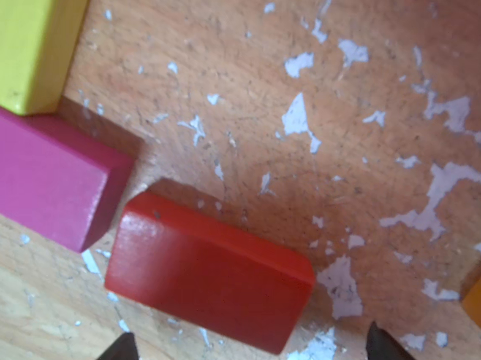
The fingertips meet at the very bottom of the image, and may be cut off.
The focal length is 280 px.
- Straight-line distance, gripper fingertips to the pink block at (29, 167) in inches?
- 3.4 in.
- I'd like to know the vertical offset, gripper frame, from my fingers' line to the red block at (190, 266). I need it in inches.
- Up 1.2 in.
- How far left or right should I steer the arm to line up with the red block at (190, 266) in inches?
- Left 0.8 in.
